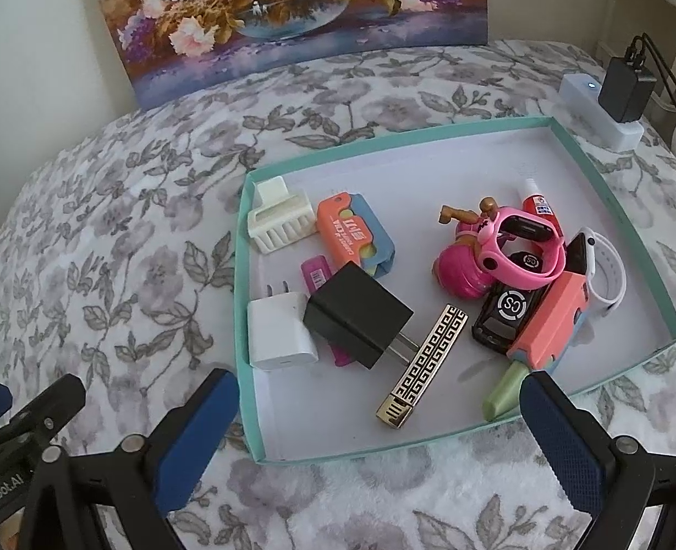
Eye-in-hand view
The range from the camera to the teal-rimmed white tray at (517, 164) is 26.2 centimetres.
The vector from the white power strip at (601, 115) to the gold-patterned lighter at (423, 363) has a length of 32.8 centimetres.
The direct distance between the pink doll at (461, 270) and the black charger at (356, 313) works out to 6.6 centimetres.
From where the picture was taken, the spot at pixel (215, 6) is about 36.1 centimetres away.
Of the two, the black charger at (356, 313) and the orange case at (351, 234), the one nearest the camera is the black charger.
